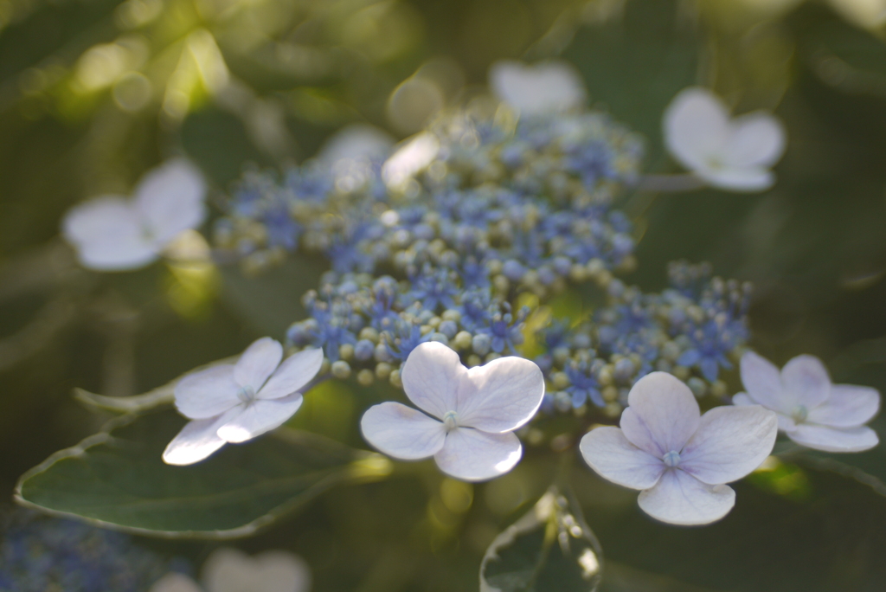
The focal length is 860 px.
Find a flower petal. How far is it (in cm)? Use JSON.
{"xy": [729, 443], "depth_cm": 14.7}
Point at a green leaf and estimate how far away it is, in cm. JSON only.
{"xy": [195, 489], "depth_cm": 17.9}
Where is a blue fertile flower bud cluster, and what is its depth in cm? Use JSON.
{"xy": [485, 254], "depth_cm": 17.6}
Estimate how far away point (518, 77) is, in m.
0.245
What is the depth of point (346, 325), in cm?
16.5
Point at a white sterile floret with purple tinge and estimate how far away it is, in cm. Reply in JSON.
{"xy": [680, 450], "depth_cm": 15.0}
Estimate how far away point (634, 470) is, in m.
0.146
